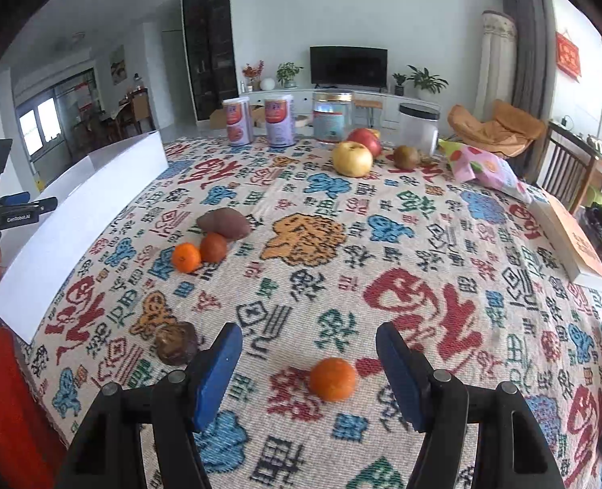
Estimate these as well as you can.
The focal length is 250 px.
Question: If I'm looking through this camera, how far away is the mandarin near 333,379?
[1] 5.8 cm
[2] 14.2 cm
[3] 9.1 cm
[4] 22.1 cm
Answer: [2] 14.2 cm

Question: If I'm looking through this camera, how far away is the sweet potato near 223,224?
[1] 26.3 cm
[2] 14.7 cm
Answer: [1] 26.3 cm

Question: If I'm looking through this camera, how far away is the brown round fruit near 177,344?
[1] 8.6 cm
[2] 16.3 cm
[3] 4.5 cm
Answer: [2] 16.3 cm

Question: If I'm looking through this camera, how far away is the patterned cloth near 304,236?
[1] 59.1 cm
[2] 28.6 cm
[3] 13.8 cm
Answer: [2] 28.6 cm

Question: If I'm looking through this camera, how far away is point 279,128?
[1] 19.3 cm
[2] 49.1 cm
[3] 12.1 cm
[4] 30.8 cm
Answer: [2] 49.1 cm

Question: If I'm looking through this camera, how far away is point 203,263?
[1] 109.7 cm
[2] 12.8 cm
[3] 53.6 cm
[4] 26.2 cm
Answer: [4] 26.2 cm

